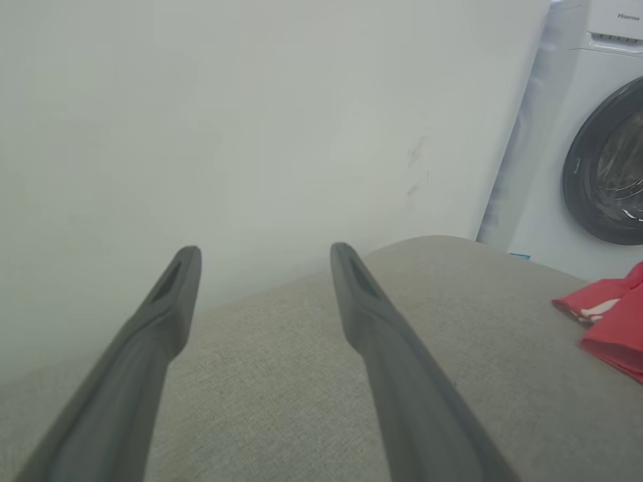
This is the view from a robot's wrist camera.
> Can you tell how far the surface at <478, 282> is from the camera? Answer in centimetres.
Depth: 43.1 centimetres.
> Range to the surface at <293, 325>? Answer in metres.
Estimated at 0.315 metres.
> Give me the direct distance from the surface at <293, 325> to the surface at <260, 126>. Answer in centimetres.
About 28.4 centimetres.
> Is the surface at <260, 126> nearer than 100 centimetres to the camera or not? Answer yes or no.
yes
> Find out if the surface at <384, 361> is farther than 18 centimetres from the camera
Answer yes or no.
no
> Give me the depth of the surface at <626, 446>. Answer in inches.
Around 9.2 inches.
